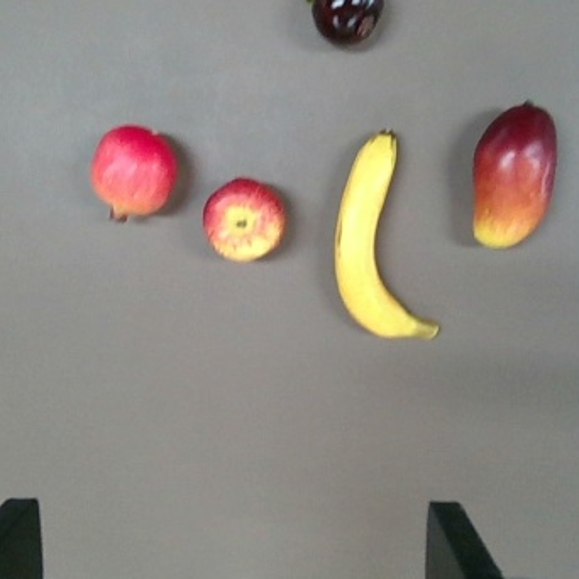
Relative to the jaws and in their own frame, the banana at pixel (363,239) is 8.8cm right, 6.8cm up and 42.7cm forward.
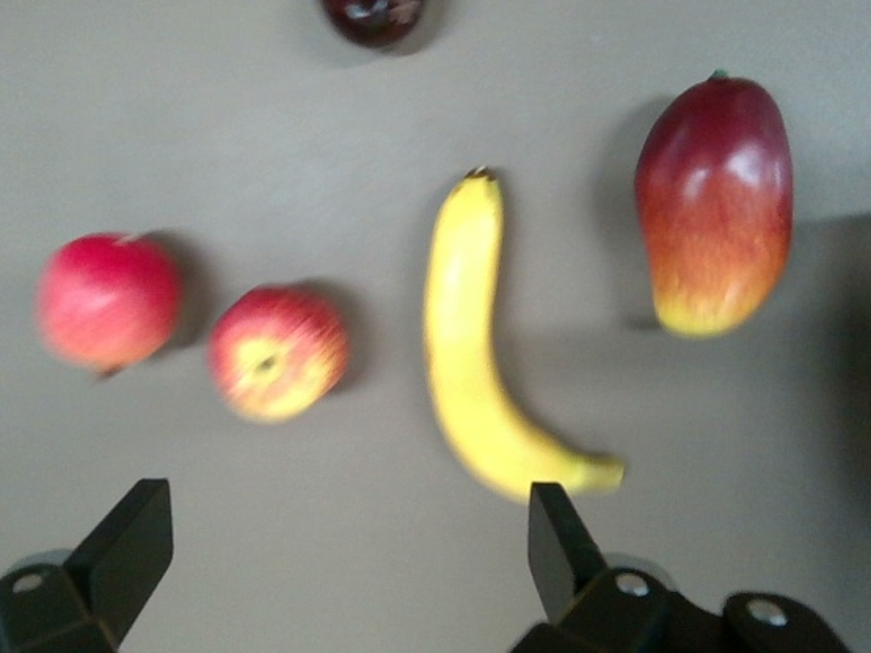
Relative to the jaws and in their own frame, the apple at pixel (276,352) is 4.8cm left, 1.3cm up and 15.4cm forward.
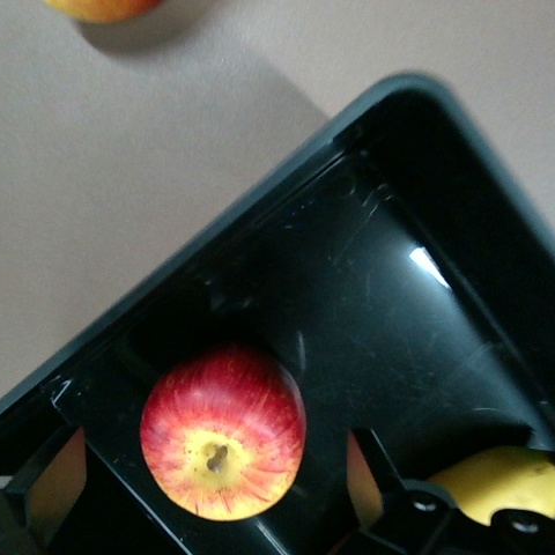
Relative to the jaws and in their own frame, the apple at pixel (223,431) is 0.2cm right, 0.2cm up and 1.2cm forward.
